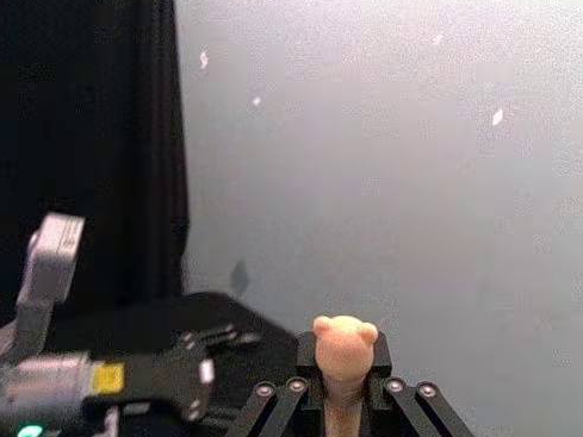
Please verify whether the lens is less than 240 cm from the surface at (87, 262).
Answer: yes
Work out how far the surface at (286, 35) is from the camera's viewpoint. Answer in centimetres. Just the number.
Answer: 70.3
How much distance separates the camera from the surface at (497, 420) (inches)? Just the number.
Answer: 20.0
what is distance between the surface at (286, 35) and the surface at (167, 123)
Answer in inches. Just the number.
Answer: 14.9
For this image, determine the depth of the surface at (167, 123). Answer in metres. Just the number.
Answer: 0.977
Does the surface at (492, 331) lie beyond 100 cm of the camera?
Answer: no
